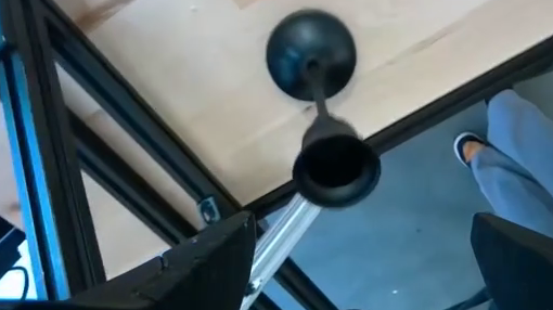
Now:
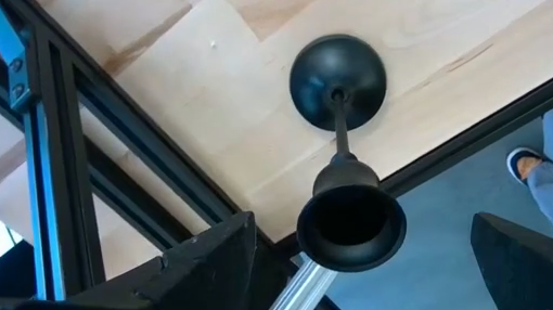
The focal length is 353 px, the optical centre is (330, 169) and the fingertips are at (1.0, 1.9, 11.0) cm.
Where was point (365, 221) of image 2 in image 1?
[346, 168]
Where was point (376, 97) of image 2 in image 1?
[346, 71]
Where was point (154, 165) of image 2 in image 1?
[128, 126]
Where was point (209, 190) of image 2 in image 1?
[183, 154]
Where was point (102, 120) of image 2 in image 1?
[73, 76]
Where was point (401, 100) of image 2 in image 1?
[368, 76]
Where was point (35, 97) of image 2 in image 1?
[9, 46]
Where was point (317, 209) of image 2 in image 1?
[307, 158]
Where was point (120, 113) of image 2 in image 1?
[94, 70]
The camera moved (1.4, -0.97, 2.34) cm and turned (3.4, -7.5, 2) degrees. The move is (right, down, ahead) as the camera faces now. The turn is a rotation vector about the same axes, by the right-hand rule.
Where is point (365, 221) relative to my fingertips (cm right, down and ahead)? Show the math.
Match in image 1: (346, 168)
Lens distortion: small
With the camera's turn undone = (346, 168) rotated by (-3.4, 7.5, -2) degrees = (393, 188)
Shift in y = 188 - 221 = -33 px
Pixels from centre = 188 - 169 = 19 px
Depth = (focal length * move down - pixels from centre * move ahead) / shift = (353 * (-0.97) - 19 * 2.34) / (-33) = (-342.41 - 44.46) / (-33) = -386.87 / (-33) = 11.7 cm
Right of the camera = (x - centre x) * depth / focal length = (365 - 330) * 11.7 / 353 = 1.2 cm
Down from the camera = (y - centre y) * depth / focal length = (221 - 169) * 11.7 / 353 = 1.7 cm
Offset = (right, down, depth) - fingertips = (1.2, 1.7, 11.7) - (1.0, 1.9, 11.0) = (0.2, -0.2, 0.7) cm
Between the fingers? maybe
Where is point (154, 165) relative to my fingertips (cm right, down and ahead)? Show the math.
Match in image 1: (128, 126)
Lens distortion: small
With the camera's turn undone = (128, 126) rotated by (-3.4, 7.5, -2) degrees = (185, 155)
Shift in x = 185 - 154 = 31 px
Pixels from centre = 185 - 330 = -145 px
Depth = (focal length * move right - pixels from centre * move ahead) / shift = (353 * 1.4 - (-145) * 2.34) / 31 = (494.2 - (-339.3)) / 31 = 833.5 / 31 = 26.9 cm
Right of the camera: about -13.6 cm
Down from the camera: about -0.3 cm
Offset = (right, down, depth) - fingertips = (-13.6, -0.3, 26.9) - (1.0, 1.9, 11.0) = (-14.6, -2.2, 15.9) cm
Between the fingers? no
